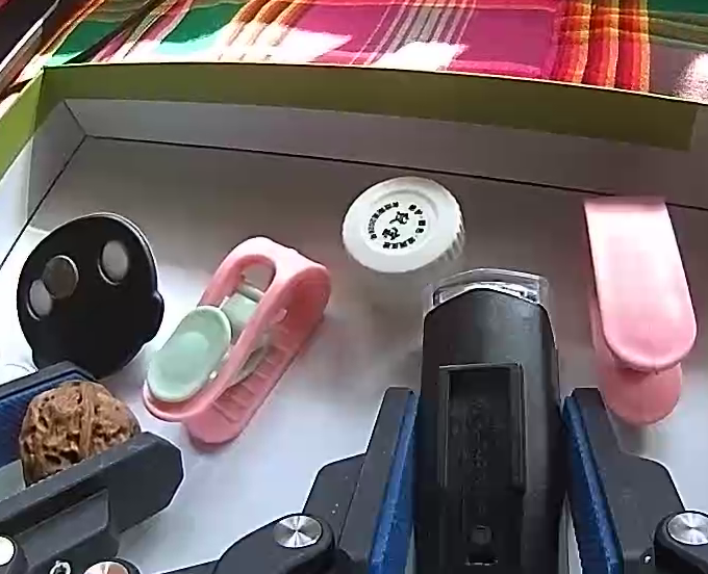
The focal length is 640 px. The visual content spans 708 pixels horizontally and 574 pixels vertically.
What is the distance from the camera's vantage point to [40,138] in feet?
0.657

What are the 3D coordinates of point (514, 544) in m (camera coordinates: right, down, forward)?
(0.025, 0.043, 0.097)

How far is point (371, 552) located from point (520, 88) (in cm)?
10.2

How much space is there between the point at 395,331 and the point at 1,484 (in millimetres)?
117

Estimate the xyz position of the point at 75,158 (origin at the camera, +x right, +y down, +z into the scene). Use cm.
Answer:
(-10.3, -4.4, 21.5)

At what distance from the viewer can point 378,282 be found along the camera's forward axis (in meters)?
0.138

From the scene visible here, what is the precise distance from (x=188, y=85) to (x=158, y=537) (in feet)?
0.394

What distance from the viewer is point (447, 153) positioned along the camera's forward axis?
159 mm

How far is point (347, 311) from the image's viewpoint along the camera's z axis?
153 mm

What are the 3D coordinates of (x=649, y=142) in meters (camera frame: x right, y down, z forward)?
(0.066, -0.033, 0.130)

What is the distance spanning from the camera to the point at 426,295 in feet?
0.462

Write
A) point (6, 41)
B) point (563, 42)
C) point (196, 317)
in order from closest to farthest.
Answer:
point (196, 317), point (563, 42), point (6, 41)

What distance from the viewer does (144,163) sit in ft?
0.663

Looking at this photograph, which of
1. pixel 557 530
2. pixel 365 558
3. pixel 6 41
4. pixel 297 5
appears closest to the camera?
pixel 365 558

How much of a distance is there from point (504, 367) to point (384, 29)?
0.152m

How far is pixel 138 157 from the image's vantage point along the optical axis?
205 mm

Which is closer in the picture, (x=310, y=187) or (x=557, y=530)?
(x=557, y=530)

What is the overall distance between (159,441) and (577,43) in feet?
0.558

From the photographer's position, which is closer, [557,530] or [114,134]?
[557,530]

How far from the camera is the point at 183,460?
0.144 m

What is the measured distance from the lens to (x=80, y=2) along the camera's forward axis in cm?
30.7

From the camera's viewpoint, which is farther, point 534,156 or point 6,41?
point 6,41

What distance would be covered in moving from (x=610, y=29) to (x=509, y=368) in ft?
0.459
